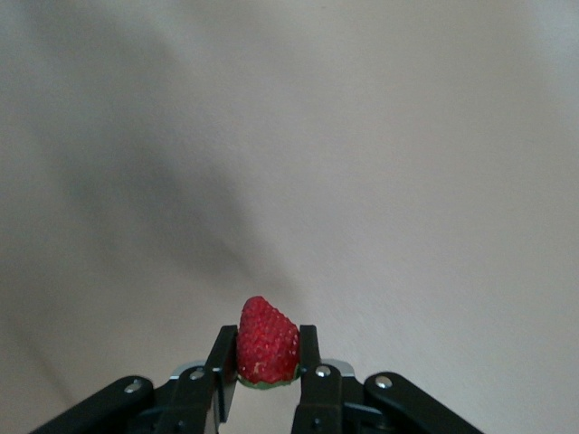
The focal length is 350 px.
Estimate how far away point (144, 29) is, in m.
0.254
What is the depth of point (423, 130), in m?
0.254
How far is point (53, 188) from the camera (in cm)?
23.5
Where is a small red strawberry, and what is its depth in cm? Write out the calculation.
Pixel: (268, 338)
Edge pixels: (268, 302), (268, 385)
Span in the image = 385 - 302 = 83 px
Physical span: about 3.5 cm
Depth = focal length * physical span / span in the image = 350 * 3.5 / 83 = 14.8 cm
